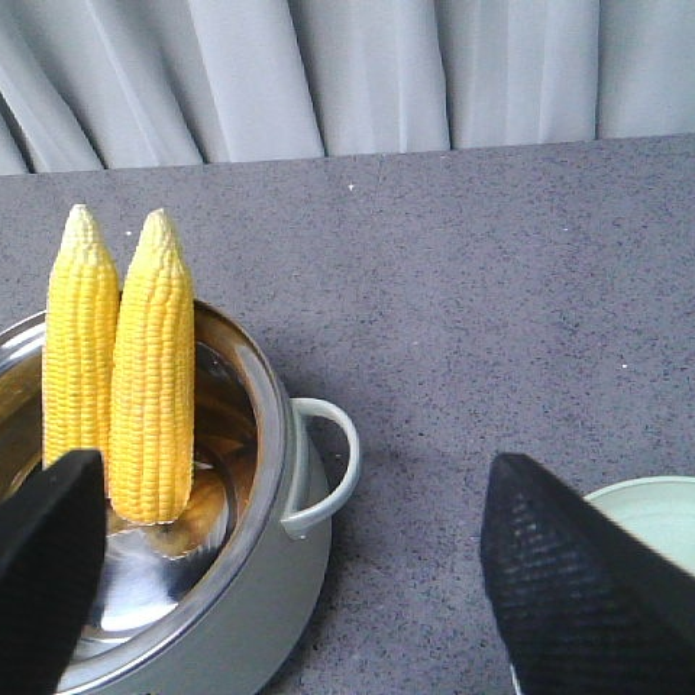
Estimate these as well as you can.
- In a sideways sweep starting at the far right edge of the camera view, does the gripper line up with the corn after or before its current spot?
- After
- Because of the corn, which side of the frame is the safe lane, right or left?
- Right
